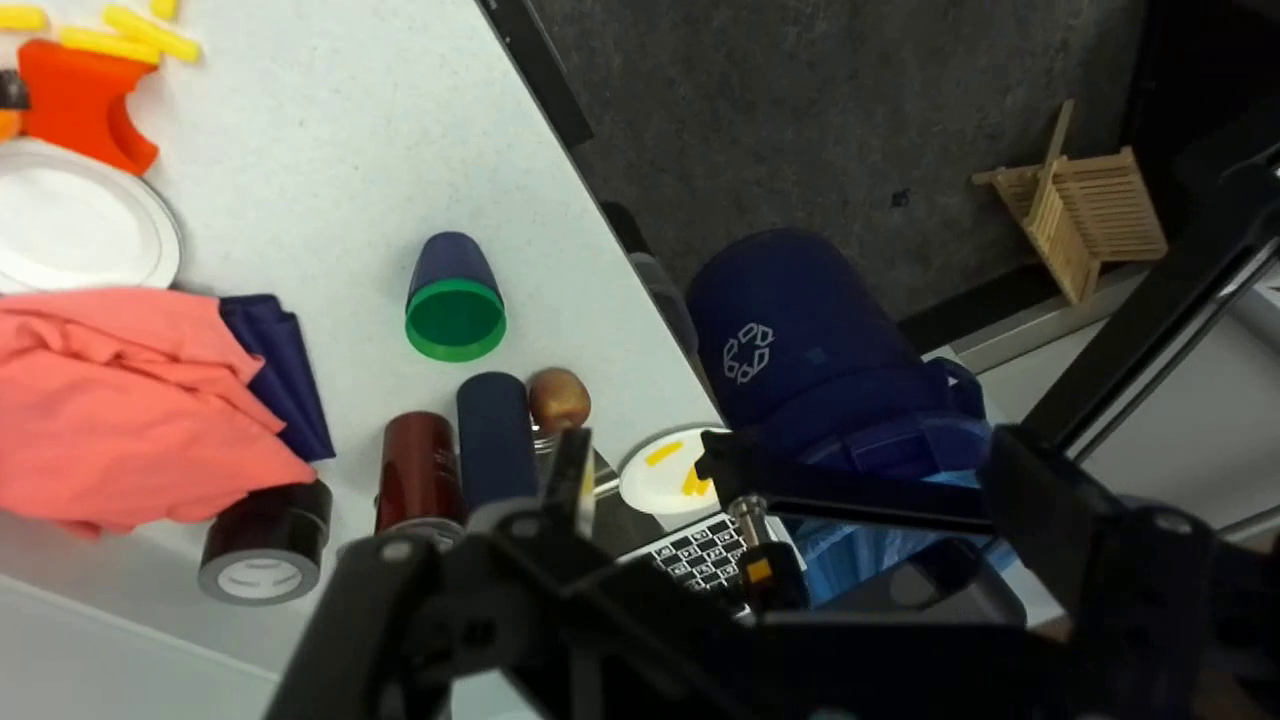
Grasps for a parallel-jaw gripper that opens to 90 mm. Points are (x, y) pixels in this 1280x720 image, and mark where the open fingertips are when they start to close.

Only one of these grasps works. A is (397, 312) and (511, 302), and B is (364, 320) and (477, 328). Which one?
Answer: A

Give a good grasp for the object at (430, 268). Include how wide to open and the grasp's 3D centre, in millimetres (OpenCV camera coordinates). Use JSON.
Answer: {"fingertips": [[394, 302], [513, 299]], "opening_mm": 90, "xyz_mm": [-148, -47, 577]}

